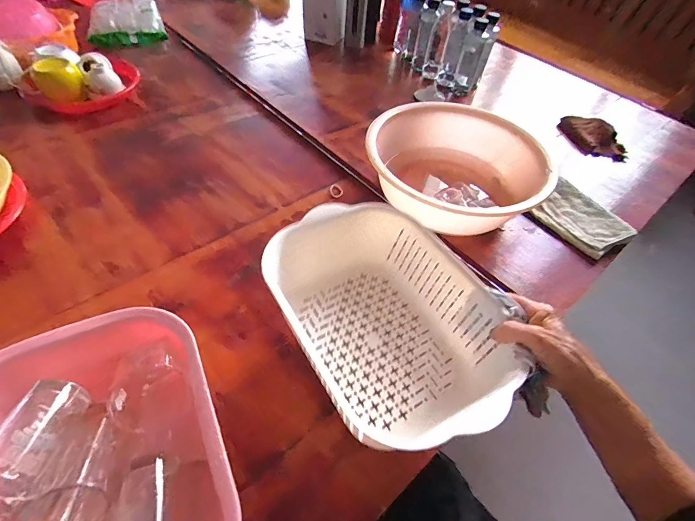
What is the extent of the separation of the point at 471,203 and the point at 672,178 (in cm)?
57.1

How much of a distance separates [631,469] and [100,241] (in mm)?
764

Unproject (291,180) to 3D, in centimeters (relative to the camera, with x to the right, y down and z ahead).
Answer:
(-11.6, -16.6, 73.7)

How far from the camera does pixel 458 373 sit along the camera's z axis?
0.445 metres

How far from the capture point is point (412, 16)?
100.7 centimetres

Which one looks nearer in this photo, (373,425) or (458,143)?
(373,425)

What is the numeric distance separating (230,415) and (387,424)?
0.632 ft

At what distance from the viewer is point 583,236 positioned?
2.088 ft

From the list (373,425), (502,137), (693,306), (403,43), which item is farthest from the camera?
(693,306)

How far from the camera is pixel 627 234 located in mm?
637

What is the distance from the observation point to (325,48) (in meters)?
1.152

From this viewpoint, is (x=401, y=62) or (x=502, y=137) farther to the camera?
(x=401, y=62)

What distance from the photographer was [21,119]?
0.812m

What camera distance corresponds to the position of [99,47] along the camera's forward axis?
40.61 inches

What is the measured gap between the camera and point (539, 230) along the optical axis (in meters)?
0.662

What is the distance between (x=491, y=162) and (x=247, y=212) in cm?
49.9

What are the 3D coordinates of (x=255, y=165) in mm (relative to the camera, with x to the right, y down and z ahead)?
(-197, -204, 760)

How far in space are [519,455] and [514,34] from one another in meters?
1.889

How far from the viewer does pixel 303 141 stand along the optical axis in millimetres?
803

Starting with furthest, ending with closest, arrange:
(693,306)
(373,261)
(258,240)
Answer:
(693,306) → (258,240) → (373,261)

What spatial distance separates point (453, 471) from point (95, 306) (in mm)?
586

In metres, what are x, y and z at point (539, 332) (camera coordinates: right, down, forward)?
(0.195, 0.073, 0.361)

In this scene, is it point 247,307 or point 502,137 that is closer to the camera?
point 247,307
